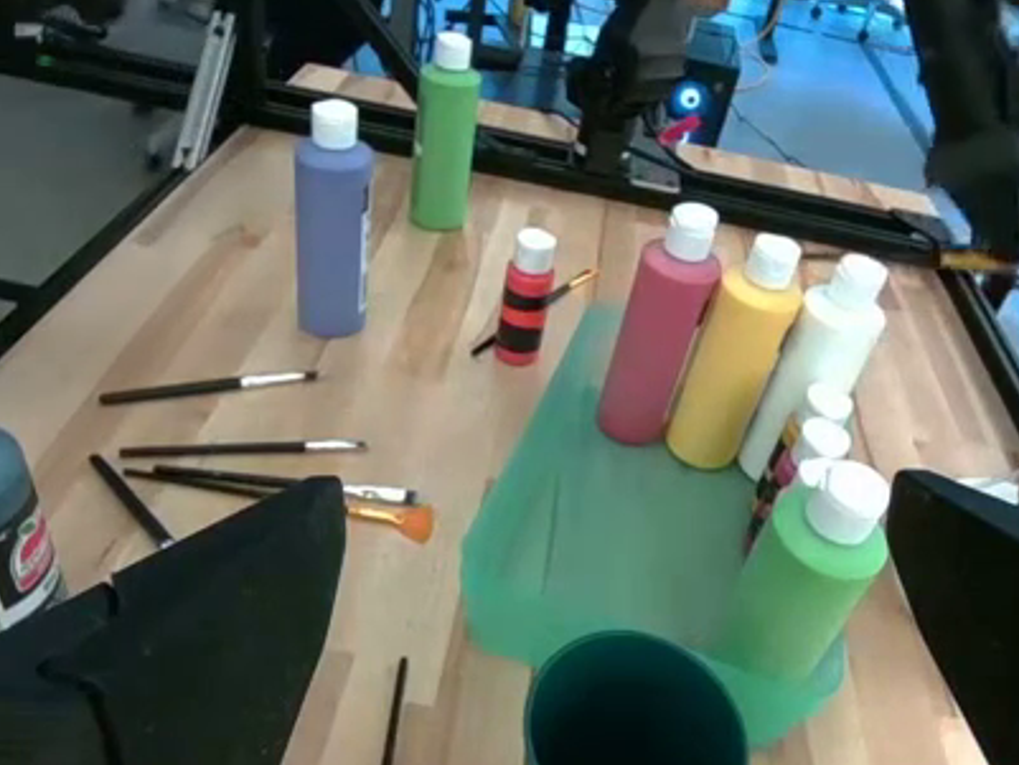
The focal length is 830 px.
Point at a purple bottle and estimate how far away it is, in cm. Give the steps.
Location: (329, 156)
Edge pixels: (296, 218), (367, 218)
Apparent size = 367 - 296 = 71 px
Physical size ≈ 4.6 cm
Depth = focal length · physical size / apparent size = 830 · 4.6 / 71 = 53.8 cm
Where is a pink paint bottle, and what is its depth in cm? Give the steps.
Location: (679, 270)
Edge pixels: (626, 310), (696, 335)
Apparent size = √((696 - 626)² + (335 - 310)²) = 74 px
Physical size ≈ 4.5 cm
Depth = focal length · physical size / apparent size = 830 · 4.5 / 74 = 50.5 cm
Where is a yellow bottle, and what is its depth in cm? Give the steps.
Location: (753, 308)
Edge pixels: (700, 336), (770, 365)
Apparent size = √((770 - 700)² + (365 - 336)²) = 76 px
Physical size ≈ 4.5 cm
Depth = focal length · physical size / apparent size = 830 · 4.5 / 76 = 49.1 cm
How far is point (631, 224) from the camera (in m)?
0.81
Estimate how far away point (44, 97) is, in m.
2.65
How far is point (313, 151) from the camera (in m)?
0.51
